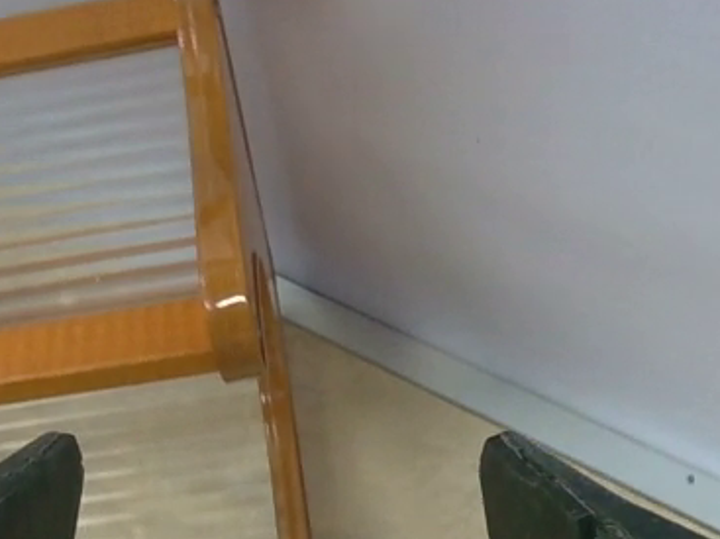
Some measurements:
The camera sees the point at x=154, y=130 at a depth of 26.3 cm.
The range from the camera to the point at x=97, y=506 is 33.4 cm.
Measured in 3D, the distance from the point at x=154, y=130 to the point at x=252, y=524 is 16.1 cm.
